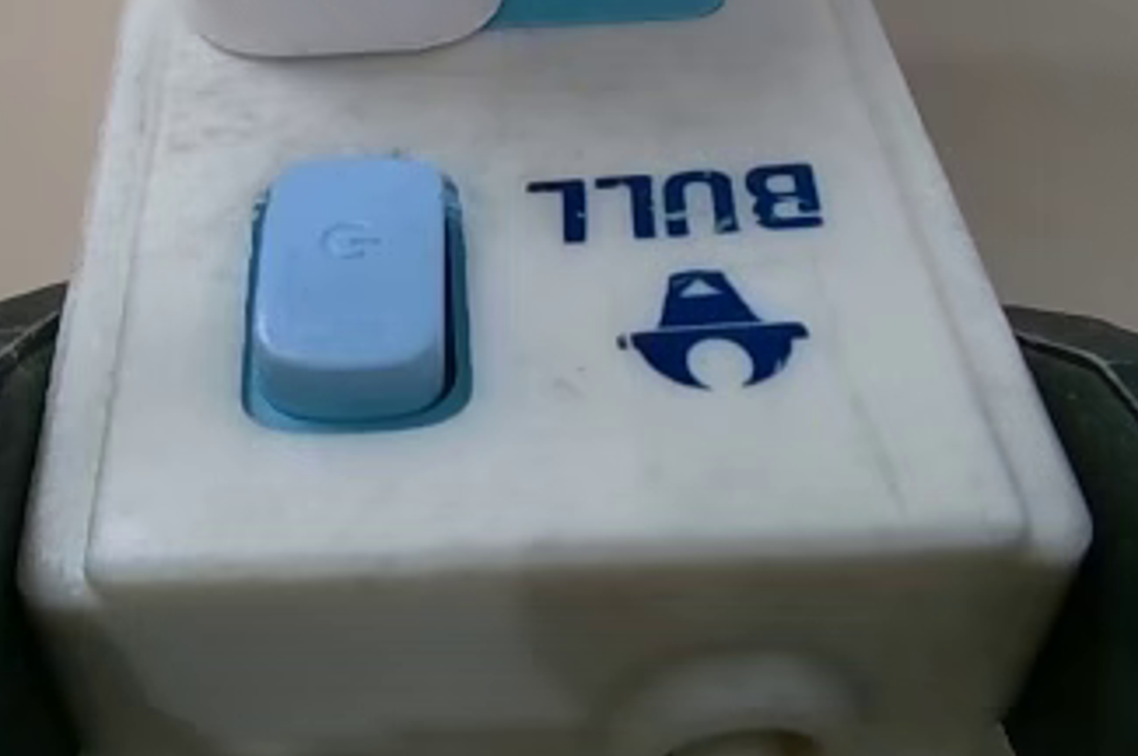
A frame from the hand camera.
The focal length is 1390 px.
Prompt: Looking at the pale blue switch at (355, 239), how wide is it? Tell me briefly.
Response: 1.1 cm, roughly.

Prompt: Say how far the power strip at (737, 484) is from the pale blue switch at (355, 239). Tell me briefly.
Response: Around 2.4 cm.

